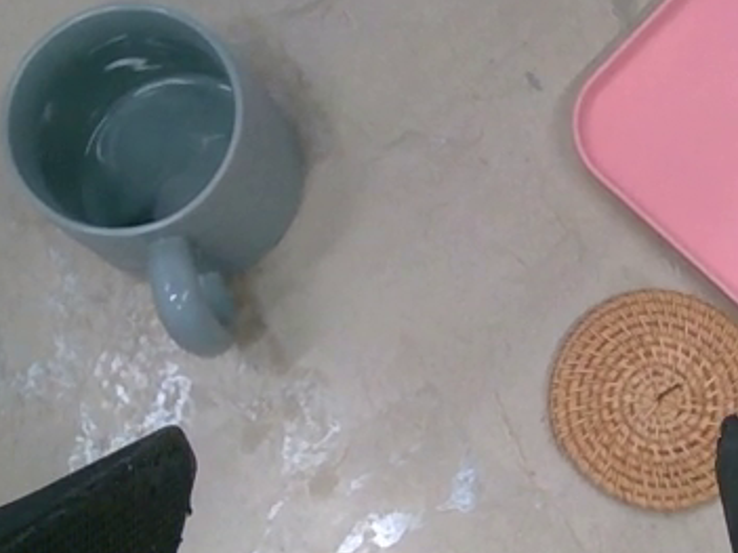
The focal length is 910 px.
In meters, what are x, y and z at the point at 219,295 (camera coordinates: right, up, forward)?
(-0.062, -0.008, 0.406)

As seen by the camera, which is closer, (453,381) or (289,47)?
(453,381)

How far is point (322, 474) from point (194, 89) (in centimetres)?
18.0

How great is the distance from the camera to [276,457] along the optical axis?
1.345 ft

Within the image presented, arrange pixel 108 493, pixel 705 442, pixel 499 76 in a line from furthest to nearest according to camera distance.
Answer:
1. pixel 499 76
2. pixel 705 442
3. pixel 108 493

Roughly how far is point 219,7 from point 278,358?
0.560 ft

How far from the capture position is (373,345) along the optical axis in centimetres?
41.3

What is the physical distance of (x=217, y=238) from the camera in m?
0.376

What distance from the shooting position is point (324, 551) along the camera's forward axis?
1.315 ft

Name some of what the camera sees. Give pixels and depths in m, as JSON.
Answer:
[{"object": "grey-green mug", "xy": [154, 150], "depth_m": 0.426}]

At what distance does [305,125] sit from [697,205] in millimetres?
187

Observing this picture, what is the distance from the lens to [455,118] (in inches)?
16.81

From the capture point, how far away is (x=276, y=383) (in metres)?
0.415

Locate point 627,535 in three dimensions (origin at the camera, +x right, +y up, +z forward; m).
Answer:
(0.115, -0.115, 0.387)

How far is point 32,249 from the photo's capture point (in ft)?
1.436

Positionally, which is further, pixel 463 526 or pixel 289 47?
pixel 289 47

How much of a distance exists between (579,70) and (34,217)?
0.261 meters

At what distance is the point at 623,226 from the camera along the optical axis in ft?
1.344
